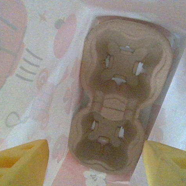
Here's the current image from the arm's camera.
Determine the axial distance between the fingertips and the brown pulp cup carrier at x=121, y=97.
Estimated 0.108 meters.
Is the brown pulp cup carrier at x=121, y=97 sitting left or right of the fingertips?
I'm going with right.
